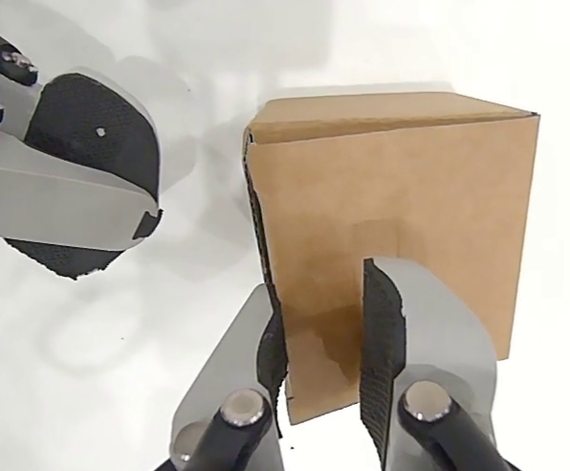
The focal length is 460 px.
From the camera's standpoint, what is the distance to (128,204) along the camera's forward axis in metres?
0.142

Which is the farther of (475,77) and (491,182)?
(475,77)

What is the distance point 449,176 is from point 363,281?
3.8 cm

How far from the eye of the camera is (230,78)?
20.1 cm

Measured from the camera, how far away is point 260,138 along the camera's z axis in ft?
0.385

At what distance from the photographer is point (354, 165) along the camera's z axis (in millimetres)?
120

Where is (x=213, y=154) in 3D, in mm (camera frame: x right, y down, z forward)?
(-31, -34, 212)

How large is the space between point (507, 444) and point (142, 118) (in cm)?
26.9

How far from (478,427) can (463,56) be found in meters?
0.164

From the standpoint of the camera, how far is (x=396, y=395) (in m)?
0.086

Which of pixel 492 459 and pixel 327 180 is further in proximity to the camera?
pixel 327 180

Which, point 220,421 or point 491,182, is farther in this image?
point 491,182

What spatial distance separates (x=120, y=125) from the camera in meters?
0.142

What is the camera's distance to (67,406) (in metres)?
0.264

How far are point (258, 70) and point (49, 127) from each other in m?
0.087

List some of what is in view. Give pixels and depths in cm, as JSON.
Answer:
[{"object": "brown carton", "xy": [407, 212], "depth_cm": 12.5}]

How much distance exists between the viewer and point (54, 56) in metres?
0.203

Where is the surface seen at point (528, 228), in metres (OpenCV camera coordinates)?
(0.118, -0.005, 0.213)
